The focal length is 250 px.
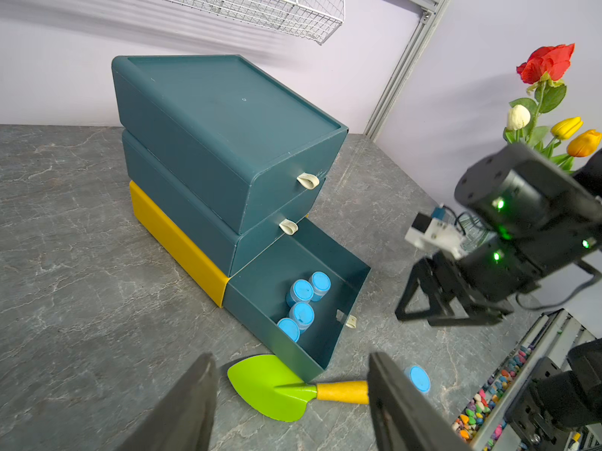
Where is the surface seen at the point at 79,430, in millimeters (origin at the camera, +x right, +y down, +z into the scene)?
(-212, 183, 232)

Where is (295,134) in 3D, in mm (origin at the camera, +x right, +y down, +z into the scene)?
(-6, -94, 276)

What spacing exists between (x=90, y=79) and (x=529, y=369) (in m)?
0.951

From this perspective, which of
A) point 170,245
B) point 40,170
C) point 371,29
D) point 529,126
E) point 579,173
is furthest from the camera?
point 371,29

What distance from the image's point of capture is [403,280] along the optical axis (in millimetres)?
531

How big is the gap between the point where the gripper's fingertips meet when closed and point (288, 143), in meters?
0.209

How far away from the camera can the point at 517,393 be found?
445 mm

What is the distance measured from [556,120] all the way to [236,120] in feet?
2.450

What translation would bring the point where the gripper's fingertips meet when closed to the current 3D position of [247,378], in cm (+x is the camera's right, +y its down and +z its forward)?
(-6.1, 12.3, 20.8)

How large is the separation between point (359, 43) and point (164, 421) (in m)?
0.870

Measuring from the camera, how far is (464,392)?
41.4 cm

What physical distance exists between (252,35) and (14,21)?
0.401m

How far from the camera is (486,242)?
0.924 feet

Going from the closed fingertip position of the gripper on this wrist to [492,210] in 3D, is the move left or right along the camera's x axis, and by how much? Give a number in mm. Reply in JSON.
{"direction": "right", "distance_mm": 180}

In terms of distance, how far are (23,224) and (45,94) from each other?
25.5 cm

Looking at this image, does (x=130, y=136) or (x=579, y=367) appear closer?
(x=130, y=136)

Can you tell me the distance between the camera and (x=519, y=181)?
229 mm

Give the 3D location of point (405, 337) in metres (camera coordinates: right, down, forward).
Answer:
(0.176, 0.177, 0.441)

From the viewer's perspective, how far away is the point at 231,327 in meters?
0.344

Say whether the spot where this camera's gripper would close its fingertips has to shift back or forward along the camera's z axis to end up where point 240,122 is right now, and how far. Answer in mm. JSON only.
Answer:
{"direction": "forward", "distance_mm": 157}

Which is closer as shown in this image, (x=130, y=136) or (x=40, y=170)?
(x=130, y=136)

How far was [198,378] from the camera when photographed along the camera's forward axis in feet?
0.254

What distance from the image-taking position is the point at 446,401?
15.47 inches

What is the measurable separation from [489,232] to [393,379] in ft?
0.918

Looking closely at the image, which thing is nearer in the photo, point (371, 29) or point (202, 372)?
point (202, 372)

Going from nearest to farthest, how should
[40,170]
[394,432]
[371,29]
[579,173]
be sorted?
[394,432], [579,173], [40,170], [371,29]

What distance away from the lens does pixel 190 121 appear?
9.00 inches
